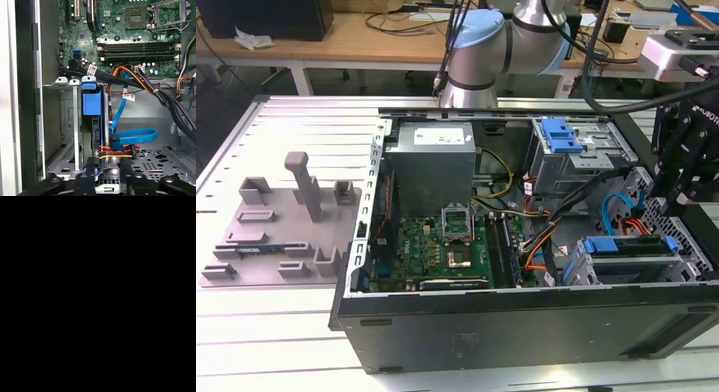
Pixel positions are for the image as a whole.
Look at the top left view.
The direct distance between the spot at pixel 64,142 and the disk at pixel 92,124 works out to 179 mm.
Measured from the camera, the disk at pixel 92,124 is 211 mm away.
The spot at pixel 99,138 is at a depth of 213 mm.
